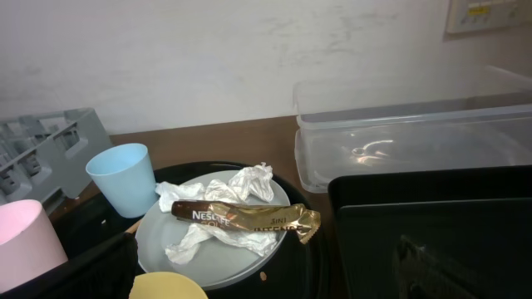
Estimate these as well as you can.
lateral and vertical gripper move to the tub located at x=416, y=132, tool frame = right 0.187 m, down 0.048 m
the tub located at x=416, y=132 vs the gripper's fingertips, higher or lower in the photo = higher
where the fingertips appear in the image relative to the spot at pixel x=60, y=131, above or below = below
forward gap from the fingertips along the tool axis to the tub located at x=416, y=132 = 0.240 m
